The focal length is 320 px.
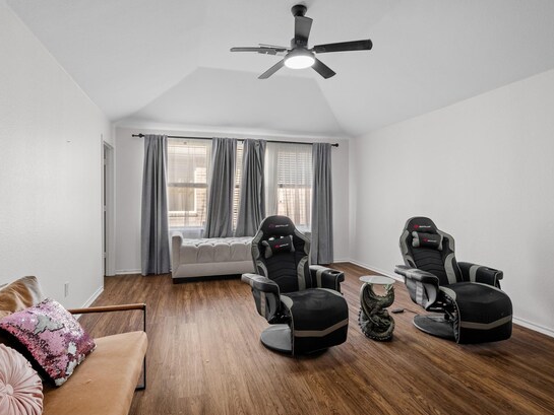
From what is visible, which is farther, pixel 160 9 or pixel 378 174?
pixel 378 174

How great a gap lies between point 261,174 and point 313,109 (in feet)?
4.67

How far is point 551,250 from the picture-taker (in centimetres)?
307

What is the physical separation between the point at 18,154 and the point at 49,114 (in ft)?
2.09

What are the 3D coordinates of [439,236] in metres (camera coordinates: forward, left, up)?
(3.47, -1.74, -0.32)

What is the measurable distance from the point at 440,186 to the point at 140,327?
4.02 meters

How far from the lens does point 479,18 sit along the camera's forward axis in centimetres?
282

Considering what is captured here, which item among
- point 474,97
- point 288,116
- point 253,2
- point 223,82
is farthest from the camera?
point 288,116

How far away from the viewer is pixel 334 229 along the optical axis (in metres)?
6.35

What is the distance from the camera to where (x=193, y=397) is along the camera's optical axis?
204 centimetres

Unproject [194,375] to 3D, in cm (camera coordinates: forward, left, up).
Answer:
(229, 60, -122)

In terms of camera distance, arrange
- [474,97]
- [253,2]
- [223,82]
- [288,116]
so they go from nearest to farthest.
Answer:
[253,2] → [474,97] → [223,82] → [288,116]

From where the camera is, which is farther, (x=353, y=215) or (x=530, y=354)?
(x=353, y=215)

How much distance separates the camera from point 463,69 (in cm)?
347

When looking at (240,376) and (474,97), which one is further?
(474,97)

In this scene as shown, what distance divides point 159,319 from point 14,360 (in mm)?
2232

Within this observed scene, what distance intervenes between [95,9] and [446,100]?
154 inches

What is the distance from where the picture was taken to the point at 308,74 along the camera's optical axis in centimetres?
458

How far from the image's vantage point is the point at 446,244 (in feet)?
11.3

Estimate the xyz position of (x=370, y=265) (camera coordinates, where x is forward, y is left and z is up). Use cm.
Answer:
(576, -167, -104)

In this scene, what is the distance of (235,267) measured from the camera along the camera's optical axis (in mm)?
5012

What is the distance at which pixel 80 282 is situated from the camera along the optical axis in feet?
11.1

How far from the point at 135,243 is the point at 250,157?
96.6 inches
